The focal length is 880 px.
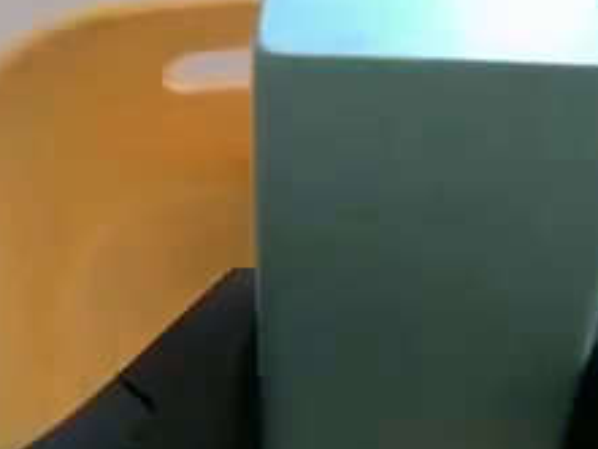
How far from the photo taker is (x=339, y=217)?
0.067 meters

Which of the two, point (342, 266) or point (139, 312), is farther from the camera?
point (139, 312)

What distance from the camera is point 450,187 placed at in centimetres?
6.6

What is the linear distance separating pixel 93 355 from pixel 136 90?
4.8 cm

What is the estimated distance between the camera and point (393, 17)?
0.065m

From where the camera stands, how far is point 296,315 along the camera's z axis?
74 mm

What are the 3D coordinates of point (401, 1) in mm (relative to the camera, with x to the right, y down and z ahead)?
(8, -17, 67)

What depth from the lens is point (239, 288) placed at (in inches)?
3.91

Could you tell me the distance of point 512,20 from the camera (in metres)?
0.065

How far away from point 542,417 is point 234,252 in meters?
0.092

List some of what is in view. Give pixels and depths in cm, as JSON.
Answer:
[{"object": "pale teal bar block", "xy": [447, 147], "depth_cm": 6.4}]

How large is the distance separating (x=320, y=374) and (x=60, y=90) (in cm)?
7.3

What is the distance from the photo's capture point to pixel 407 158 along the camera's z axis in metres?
0.064

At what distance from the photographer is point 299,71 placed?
0.060m

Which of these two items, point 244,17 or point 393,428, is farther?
point 244,17

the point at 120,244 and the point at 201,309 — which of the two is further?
the point at 120,244

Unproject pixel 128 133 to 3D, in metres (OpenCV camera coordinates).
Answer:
(-0.028, -0.015, 0.145)
